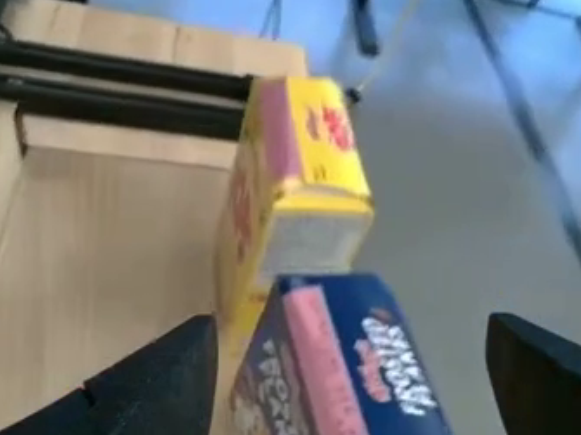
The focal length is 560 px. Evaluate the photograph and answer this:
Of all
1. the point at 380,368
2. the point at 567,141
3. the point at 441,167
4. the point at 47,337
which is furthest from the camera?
the point at 567,141

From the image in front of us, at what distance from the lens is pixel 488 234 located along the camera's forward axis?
6.180 feet

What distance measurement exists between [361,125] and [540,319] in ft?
3.009

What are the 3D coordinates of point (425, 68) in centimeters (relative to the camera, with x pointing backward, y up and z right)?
(-245.5, 64.6, 58.9)

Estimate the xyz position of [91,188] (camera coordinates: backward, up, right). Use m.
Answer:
(-0.335, 0.017, -0.117)

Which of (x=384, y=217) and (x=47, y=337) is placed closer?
(x=47, y=337)

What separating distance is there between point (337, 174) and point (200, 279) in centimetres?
13.5

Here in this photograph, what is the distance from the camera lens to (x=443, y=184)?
1993 millimetres

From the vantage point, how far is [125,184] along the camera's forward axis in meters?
0.343

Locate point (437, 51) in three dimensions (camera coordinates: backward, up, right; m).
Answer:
(-2.579, 0.758, 0.675)

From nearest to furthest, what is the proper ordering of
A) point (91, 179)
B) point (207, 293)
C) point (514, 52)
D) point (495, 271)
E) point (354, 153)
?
point (354, 153) → point (207, 293) → point (91, 179) → point (495, 271) → point (514, 52)

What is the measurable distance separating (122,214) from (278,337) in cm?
18.0

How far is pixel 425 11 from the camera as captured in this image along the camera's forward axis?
2.792 m

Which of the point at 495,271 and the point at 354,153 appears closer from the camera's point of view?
the point at 354,153

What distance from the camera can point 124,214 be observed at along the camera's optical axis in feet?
1.079

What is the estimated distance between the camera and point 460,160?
82.95 inches

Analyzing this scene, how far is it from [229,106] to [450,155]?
5.373ft

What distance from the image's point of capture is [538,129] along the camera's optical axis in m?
2.373

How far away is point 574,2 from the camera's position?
3199 mm

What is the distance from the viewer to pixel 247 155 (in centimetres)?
24.4

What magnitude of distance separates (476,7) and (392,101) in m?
1.118

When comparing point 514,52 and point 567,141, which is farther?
point 514,52
